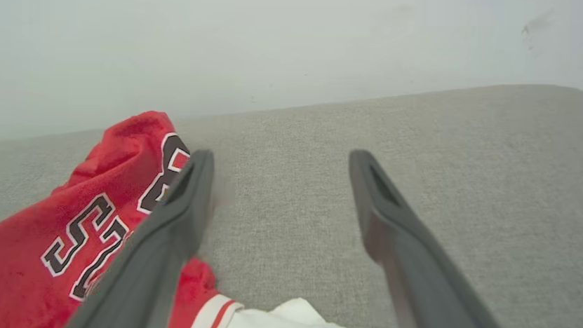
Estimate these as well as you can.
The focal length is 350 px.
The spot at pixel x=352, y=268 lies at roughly 24 cm from the camera.
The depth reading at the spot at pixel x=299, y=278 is 24 cm.
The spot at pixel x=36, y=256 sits 25 cm from the camera.
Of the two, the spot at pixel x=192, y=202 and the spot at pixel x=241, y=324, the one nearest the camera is the spot at pixel x=192, y=202.
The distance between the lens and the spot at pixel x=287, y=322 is 19 cm.
